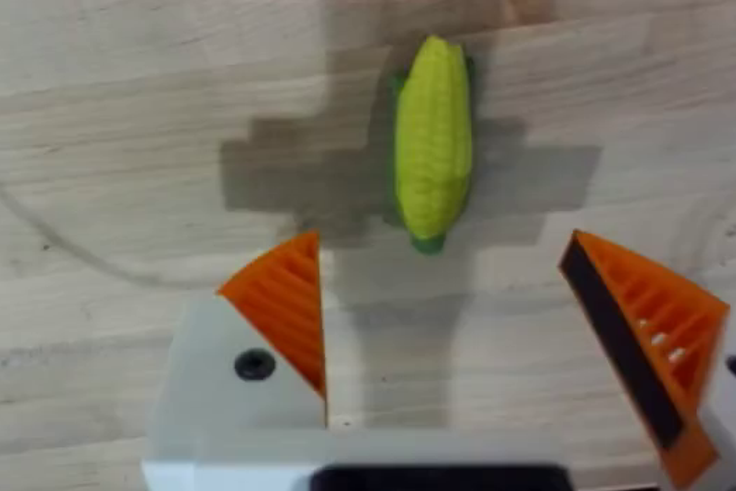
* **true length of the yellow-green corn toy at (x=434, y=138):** 3.6 inches
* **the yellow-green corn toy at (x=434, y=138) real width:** 1.3 inches
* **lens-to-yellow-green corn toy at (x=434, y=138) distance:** 8.0 inches
